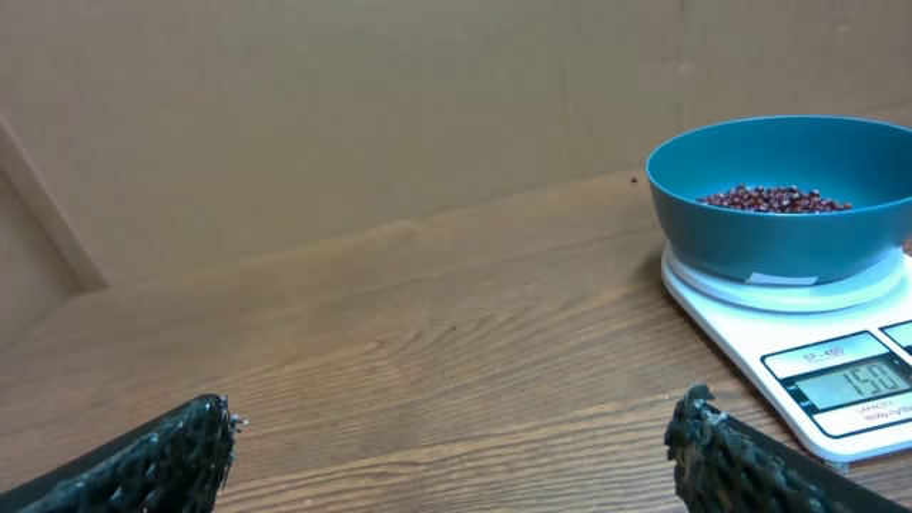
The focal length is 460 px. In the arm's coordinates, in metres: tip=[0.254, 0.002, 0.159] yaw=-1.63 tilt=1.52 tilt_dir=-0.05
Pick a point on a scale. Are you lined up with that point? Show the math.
Scale: at (815, 339)
Where the gripper would land if lowered vertically: below the picture
Error right in the picture ≈ 0.192 m
Error up in the picture ≈ 0.148 m
Picture right, in the arm's axes = (cos(yaw), sin(yaw)) = (cos(-1.63), sin(-1.63)) = (-0.059, -0.998)
Picture up, in the arm's axes = (-sin(yaw), cos(yaw)) = (0.998, -0.059)
Move = error right × picture right + error up × picture up = 0.192 × (-0.059, -0.998) + 0.148 × (0.998, -0.059) = (0.136, -0.200) m
Target = tip + move = (0.254, 0.002) + (0.136, -0.200) = (0.390, -0.198) m
Length of the move = √(0.136² + (-0.200)²) = 0.242 m
Lined up (within 0.02 m)? 0.242 ≥ 0.02, so no
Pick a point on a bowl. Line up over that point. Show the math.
Bowl: at (837, 156)
Where the gripper would land if lowered vertically: below the picture
Error right in the picture ≈ 0.275 m
Error up in the picture ≈ 0.271 m
Picture right, in the arm's axes = (cos(yaw), sin(yaw)) = (cos(-1.63), sin(-1.63)) = (-0.059, -0.998)
Picture up, in the arm's axes = (-sin(yaw), cos(yaw)) = (0.998, -0.059)
Move = error right × picture right + error up × picture up = 0.275 × (-0.059, -0.998) + 0.271 × (0.998, -0.059) = (0.254, -0.290) m
Target = tip + move = (0.254, 0.002) + (0.254, -0.290) = (0.508, -0.288) m
Length of the move = √(0.254² + (-0.290)²) = 0.386 m
Lined up already (within 0.02 m)? 0.386 ≥ 0.02, so no
